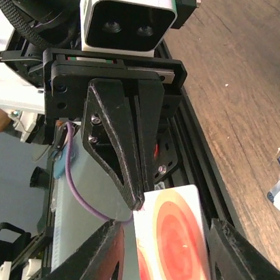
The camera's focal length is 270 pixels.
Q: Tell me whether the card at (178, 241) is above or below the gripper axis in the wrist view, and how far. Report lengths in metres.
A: down by 0.018
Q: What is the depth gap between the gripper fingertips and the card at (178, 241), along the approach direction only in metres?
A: 0.014
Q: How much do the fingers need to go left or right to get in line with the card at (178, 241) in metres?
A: right by 0.005
